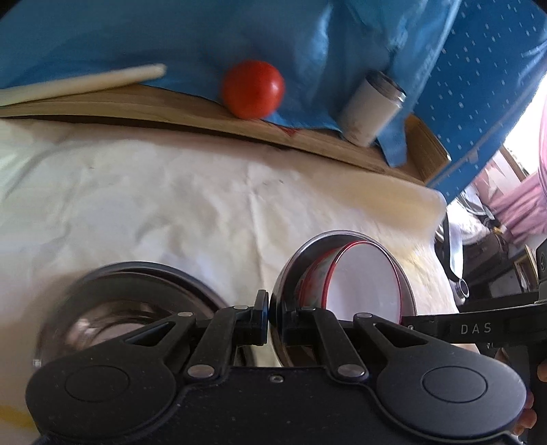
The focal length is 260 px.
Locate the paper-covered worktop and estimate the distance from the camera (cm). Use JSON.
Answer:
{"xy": [204, 205], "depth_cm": 26.7}

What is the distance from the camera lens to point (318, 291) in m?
0.130

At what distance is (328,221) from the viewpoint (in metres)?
0.334

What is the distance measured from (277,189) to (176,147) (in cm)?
14.0

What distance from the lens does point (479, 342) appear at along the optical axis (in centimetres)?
10.4

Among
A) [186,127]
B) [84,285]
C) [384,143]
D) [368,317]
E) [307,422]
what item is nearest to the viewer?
[307,422]

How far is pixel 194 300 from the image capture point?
0.185m

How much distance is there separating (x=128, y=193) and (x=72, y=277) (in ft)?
0.348

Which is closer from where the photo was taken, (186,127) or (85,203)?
(85,203)

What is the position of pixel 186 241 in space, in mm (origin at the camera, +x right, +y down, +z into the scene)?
(-86, 5, 236)

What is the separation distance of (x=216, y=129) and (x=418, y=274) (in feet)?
1.169

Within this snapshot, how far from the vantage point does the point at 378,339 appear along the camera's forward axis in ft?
0.243

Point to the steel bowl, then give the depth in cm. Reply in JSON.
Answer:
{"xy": [291, 274], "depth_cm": 13.7}

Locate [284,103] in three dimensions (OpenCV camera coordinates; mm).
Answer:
(12, -177, 310)

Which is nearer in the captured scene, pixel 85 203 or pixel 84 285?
pixel 84 285

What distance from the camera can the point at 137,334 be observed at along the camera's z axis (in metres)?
0.074

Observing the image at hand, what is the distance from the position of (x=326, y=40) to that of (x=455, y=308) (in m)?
0.467

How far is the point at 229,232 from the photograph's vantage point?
263mm

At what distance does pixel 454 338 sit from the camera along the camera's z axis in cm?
11.9
